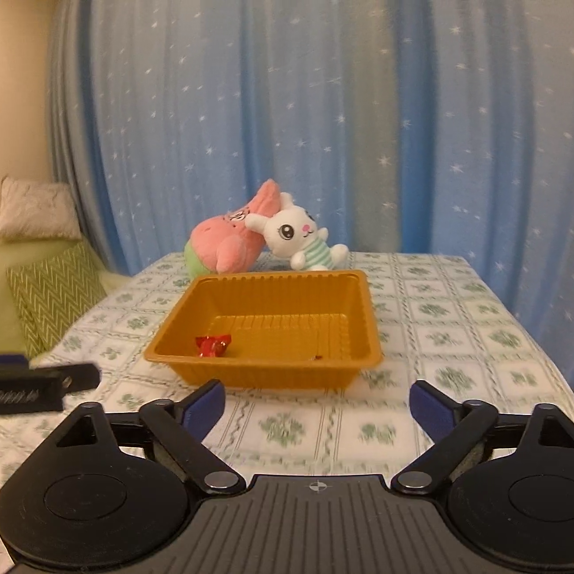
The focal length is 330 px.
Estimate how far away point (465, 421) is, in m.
0.078
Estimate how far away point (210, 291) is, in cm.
50.9
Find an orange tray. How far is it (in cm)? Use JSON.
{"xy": [367, 305], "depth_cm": 41.9}
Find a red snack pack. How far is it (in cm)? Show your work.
Position in the image: (213, 345)
Edge pixels: (197, 347), (229, 345)
Apparent span = sqrt((229 - 197)^2 + (347 - 345)^2) = 32 px
True span ≈ 4.2 cm
Depth = focal length * true span / apparent span = 330 * 4.2 / 32 = 43.3 cm
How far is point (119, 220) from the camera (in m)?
1.211
